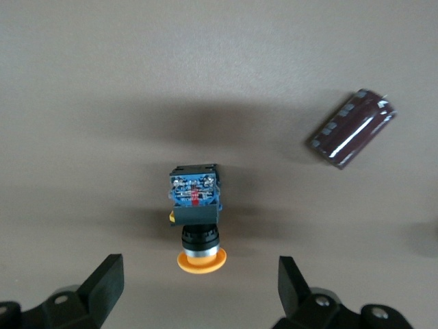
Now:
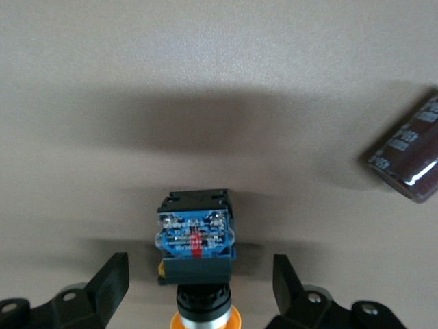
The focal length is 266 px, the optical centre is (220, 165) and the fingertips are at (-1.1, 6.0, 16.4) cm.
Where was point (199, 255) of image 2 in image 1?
[197, 204]
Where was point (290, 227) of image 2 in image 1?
[260, 193]
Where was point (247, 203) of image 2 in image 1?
[230, 176]
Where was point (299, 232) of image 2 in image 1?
[267, 196]
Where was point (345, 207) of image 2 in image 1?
[297, 177]
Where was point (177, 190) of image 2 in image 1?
[182, 164]
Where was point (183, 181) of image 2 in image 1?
[186, 159]
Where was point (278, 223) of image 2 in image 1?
[252, 191]
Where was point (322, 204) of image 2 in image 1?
[282, 175]
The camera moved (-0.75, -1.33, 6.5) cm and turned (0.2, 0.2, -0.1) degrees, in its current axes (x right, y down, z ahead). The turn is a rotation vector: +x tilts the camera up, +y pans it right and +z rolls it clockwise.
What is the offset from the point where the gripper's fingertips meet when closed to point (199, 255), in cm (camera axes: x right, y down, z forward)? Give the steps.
In image 1: (197, 204)
Lens distortion: small
Without the rotation = (197, 204) rotated by (-0.2, -0.2, 0.1) degrees = (196, 205)
Disparity in y = 205 − 255 = -50 px
Pixels from centre = 205 − 165 = 40 px
Depth = (focal length × move down − pixels from centre × move ahead) / disparity = (266 × (-1.33) − 40 × 6.5) / (-50) = (-353.78 − 260) / (-50) = -613.78 / (-50) = 12.3 cm
Right of the camera = (x − centre x) × depth / focal length = (199 − 220) × 12.3 / 266 = -1.0 cm
Down from the camera = (y − centre y) × depth / focal length = (255 − 165) × 12.3 / 266 = 4.2 cm
Offset = (right, down, depth) − fingertips = (-1.0, 4.2, 12.3) − (-1.1, 6.0, 16.4) = (0.1, -1.8, -4.1) cm
Would closing now pinch that exact spot? no
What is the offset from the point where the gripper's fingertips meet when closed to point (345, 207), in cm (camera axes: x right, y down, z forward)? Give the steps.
In image 1: (297, 177)
Lens distortion: small
Without the rotation = (297, 177) rotated by (-0.2, -0.2, 0.1) degrees = (296, 178)
Disparity in x = 296 − 345 = -49 px
Pixels from centre = 296 − 220 = 76 px
Depth = (focal length × move right − pixels from centre × move ahead) / disparity = (266 × (-0.75) − 76 × 6.5) / (-49) = (-199.5 − 494) / (-49) = -693.5 / (-49) = 14.2 cm
Right of the camera = (x − centre x) × depth / focal length = (345 − 220) × 14.2 / 266 = 6.7 cm
Down from the camera = (y − centre y) × depth / focal length = (207 − 165) × 14.2 / 266 = 2.2 cm
Offset = (right, down, depth) − fingertips = (6.7, 2.2, 14.2) − (-1.1, 6.0, 16.4) = (7.8, -3.8, -2.2) cm
Would closing now pinch that exact spot? no
